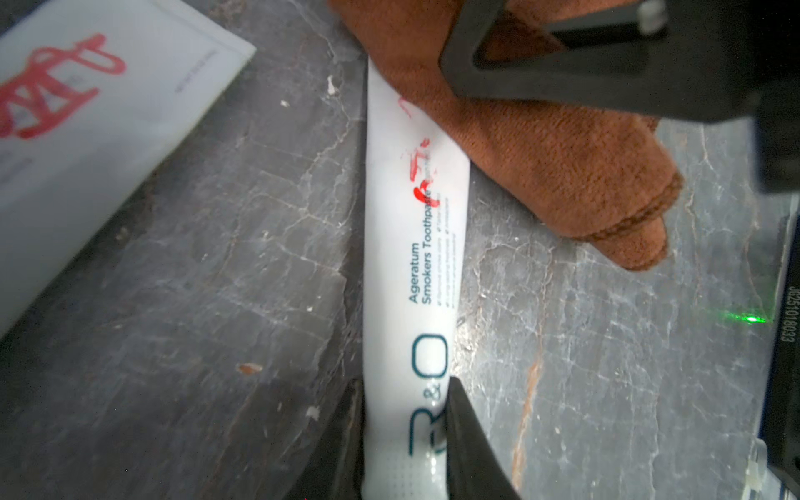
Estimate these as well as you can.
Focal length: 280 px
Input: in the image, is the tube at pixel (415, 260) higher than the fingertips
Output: Yes.
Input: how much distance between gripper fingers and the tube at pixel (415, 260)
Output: That's about 0.045 meters.
